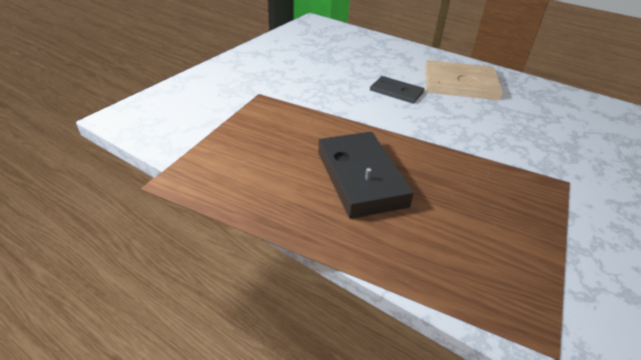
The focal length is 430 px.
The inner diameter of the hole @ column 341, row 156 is 2.4 cm.
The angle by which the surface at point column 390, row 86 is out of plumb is 88°.
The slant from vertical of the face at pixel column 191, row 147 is 87°.
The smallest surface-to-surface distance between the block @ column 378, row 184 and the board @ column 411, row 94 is 16.3 cm.
